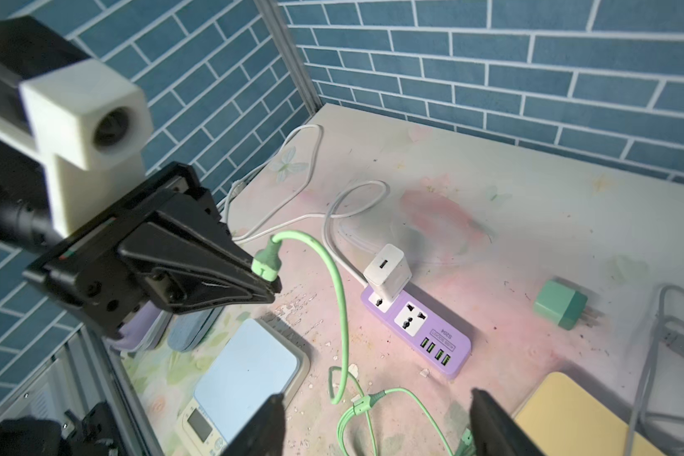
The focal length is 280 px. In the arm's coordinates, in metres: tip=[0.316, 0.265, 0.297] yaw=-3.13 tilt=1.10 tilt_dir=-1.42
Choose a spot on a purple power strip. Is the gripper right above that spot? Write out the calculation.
Purple power strip: pixel (415, 327)
Spot straight below the gripper: (438, 442)
Error right in the picture ≈ -0.011 m
Error up in the picture ≈ 0.117 m
Picture right, in the arm's axes = (cos(yaw), sin(yaw)) = (cos(-3.13), sin(-3.13)) = (-1.000, -0.012)
Picture up, in the arm's axes = (-sin(yaw), cos(yaw)) = (0.012, -1.000)
Move = error right × picture right + error up × picture up = -0.011 × (-1.000, -0.012) + 0.117 × (0.012, -1.000) = (0.012, -0.117) m
Target = tip + move = (0.316, 0.265) + (0.012, -0.117) = (0.328, 0.148) m
Length of the move = √(0.012² + (-0.117)²) = 0.118 m
Lined up (within 0.02 m)? 0.118 ≥ 0.02, so no
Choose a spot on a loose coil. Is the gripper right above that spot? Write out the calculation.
Loose coil: pixel (362, 405)
Spot straight below the gripper: (438, 442)
Error right in the picture ≈ -0.090 m
Error up in the picture ≈ 0.038 m
Picture right, in the arm's axes = (cos(yaw), sin(yaw)) = (cos(-3.13), sin(-3.13)) = (-1.000, -0.012)
Picture up, in the arm's axes = (-sin(yaw), cos(yaw)) = (0.012, -1.000)
Move = error right × picture right + error up × picture up = -0.090 × (-1.000, -0.012) + 0.038 × (0.012, -1.000) = (0.090, -0.037) m
Target = tip + move = (0.316, 0.265) + (0.090, -0.037) = (0.406, 0.228) m
Length of the move = √(0.090² + (-0.037)²) = 0.097 m
Lined up (within 0.02 m)? 0.097 ≥ 0.02, so no
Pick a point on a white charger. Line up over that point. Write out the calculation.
White charger: pixel (389, 270)
Spot straight below the gripper: (438, 442)
Error right in the picture ≈ -0.032 m
Error up in the picture ≈ 0.168 m
Picture right, in the arm's axes = (cos(yaw), sin(yaw)) = (cos(-3.13), sin(-3.13)) = (-1.000, -0.012)
Picture up, in the arm's axes = (-sin(yaw), cos(yaw)) = (0.012, -1.000)
Move = error right × picture right + error up × picture up = -0.032 × (-1.000, -0.012) + 0.168 × (0.012, -1.000) = (0.034, -0.168) m
Target = tip + move = (0.316, 0.265) + (0.034, -0.168) = (0.350, 0.097) m
Length of the move = √(0.034² + (-0.168)²) = 0.171 m
Lined up to begin with (within 0.02 m)? 0.171 ≥ 0.02, so no
